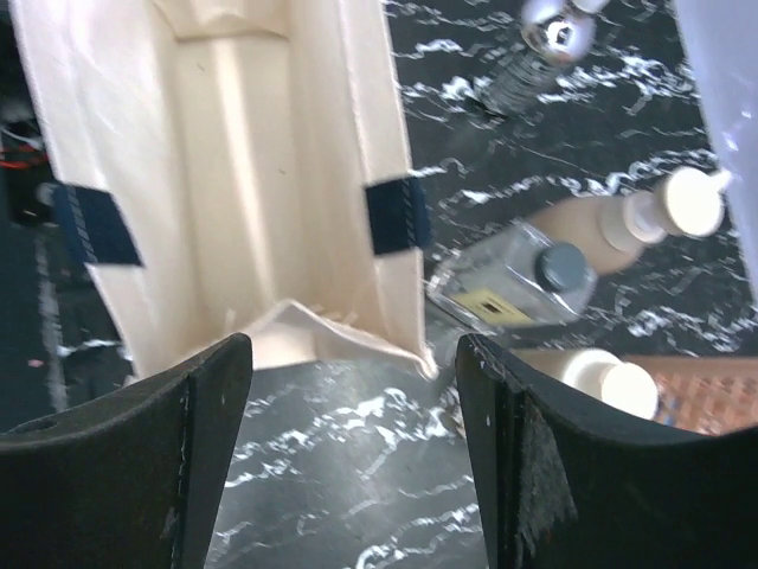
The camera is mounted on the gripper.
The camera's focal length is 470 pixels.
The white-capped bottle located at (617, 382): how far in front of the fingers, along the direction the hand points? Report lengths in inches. 3.2
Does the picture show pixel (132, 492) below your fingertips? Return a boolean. True
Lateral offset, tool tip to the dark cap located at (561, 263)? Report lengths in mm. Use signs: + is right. 135
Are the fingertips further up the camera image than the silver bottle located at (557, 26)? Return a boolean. False
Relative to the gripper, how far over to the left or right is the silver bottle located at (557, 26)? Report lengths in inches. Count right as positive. 6.7
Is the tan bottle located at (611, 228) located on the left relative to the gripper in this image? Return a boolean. False
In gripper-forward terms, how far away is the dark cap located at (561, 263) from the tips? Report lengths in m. 0.131
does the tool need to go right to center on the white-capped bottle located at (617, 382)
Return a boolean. True
